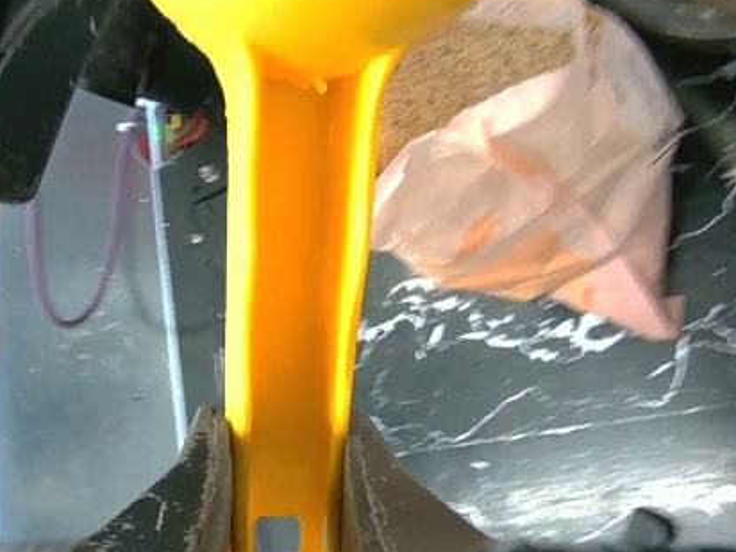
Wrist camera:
Please tell me the depth of the point at [681, 243] as seen from the camera. Answer in cm. Answer in JSON.
=> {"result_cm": 37.1}
I want the depth gap: how far behind the point at [351, 449] is the point at [654, 24] in cm? Answer in JSON.
=> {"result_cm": 20.2}
the point at [61, 277] vs the point at [638, 513], which is further away
Answer in JSON.
=> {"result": "point at [61, 277]"}
distance the point at [351, 449] and the point at [681, 243]
Answer in cm. Answer in JSON.
=> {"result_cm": 30.3}
Camera-to-point at [602, 250] range in cm? Answer in JSON.
=> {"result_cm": 33.5}
Determine whether the point at [24, 165] is positioned at a distance of less than 27 centimetres from the camera. Answer in JSON.
=> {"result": true}
In three-dimensional space, how far apart are the point at [638, 513] and the point at [24, 165] in cm? Answer in JSON.
=> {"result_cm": 33.3}
